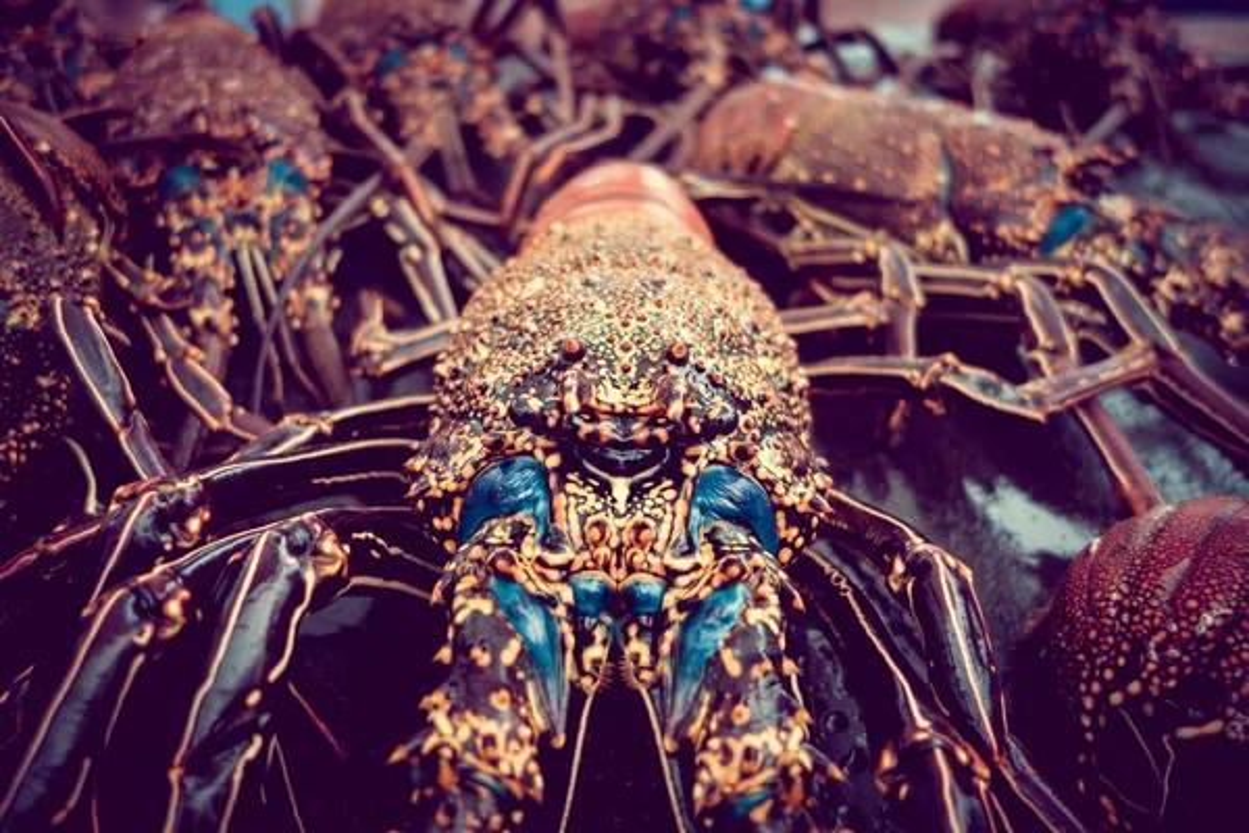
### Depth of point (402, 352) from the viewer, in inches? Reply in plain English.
Looking through the camera, point (402, 352) is about 12.9 in away.

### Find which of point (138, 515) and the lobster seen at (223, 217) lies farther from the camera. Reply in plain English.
When point (138, 515) and the lobster seen at (223, 217) are compared by camera distance, the farther is the lobster seen at (223, 217).

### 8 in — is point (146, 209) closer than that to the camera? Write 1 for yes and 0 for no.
0

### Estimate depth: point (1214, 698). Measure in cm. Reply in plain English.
Point (1214, 698) sits 21.2 cm from the camera.

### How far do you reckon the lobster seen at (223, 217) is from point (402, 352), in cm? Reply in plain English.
A straight line from the lobster seen at (223, 217) to point (402, 352) would be 9.4 cm long.

